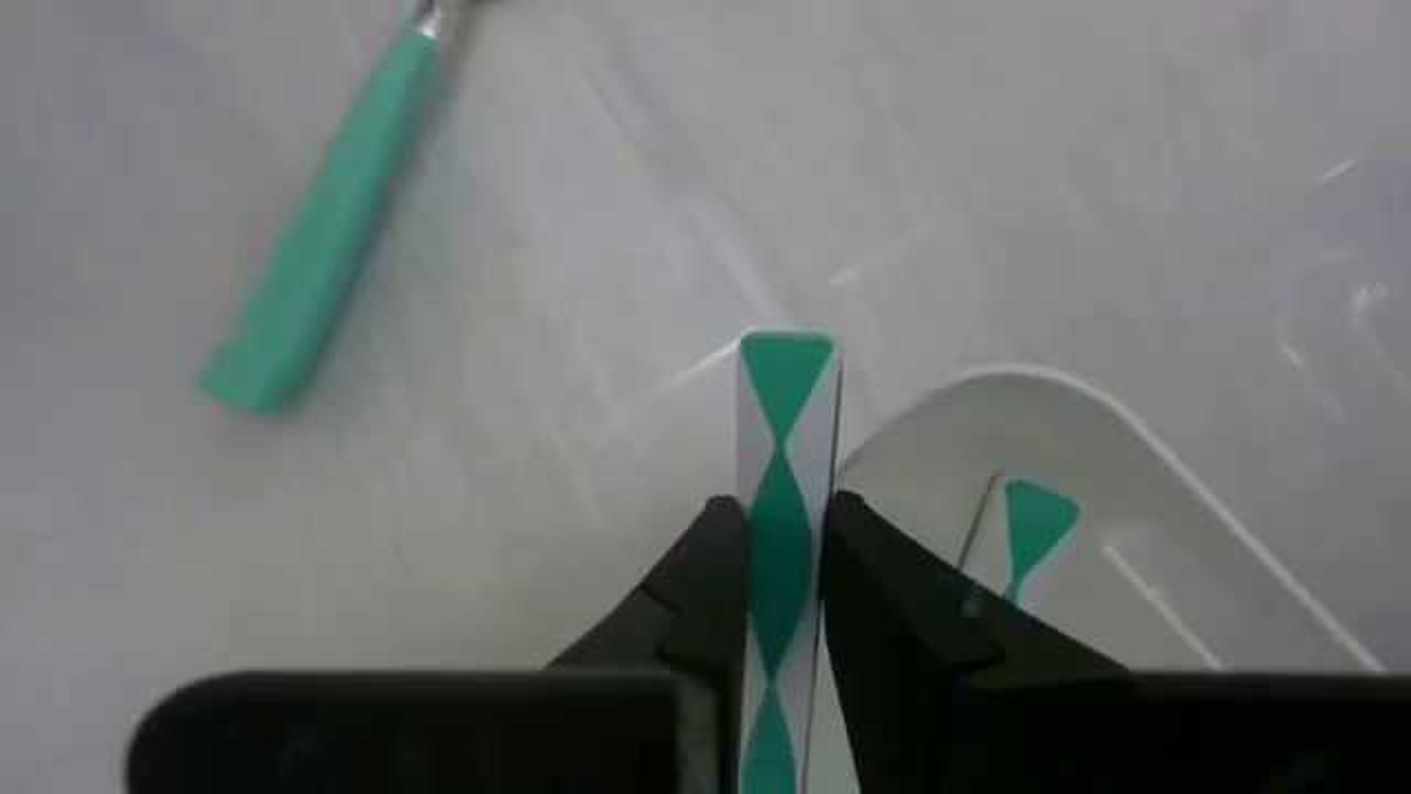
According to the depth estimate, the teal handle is 17.6 cm from the camera.
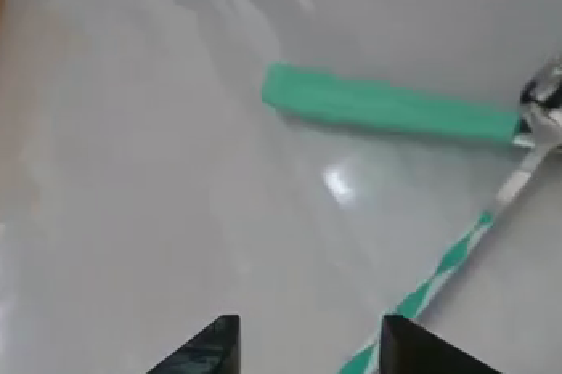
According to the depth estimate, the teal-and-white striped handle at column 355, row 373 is 18.2 cm from the camera.
